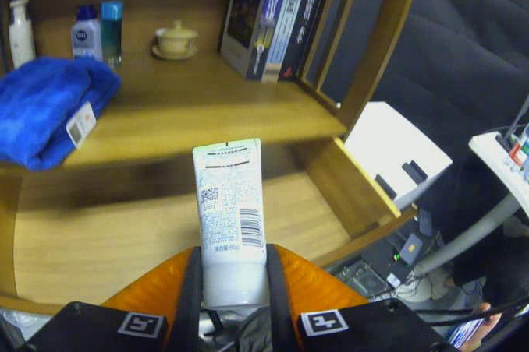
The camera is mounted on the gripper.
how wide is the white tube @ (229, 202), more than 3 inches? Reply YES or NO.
NO.
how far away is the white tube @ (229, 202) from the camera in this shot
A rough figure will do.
5 inches.
